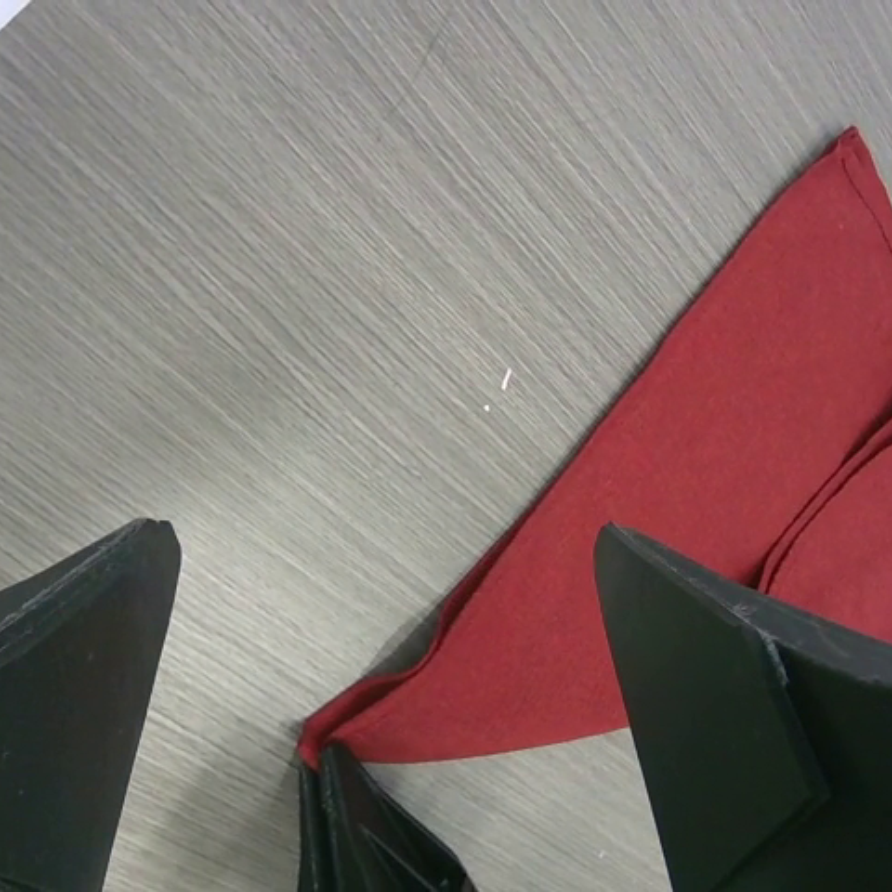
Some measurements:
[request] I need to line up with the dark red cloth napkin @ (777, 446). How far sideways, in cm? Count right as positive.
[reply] +23.3
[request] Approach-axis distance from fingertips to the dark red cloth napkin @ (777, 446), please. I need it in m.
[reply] 0.199
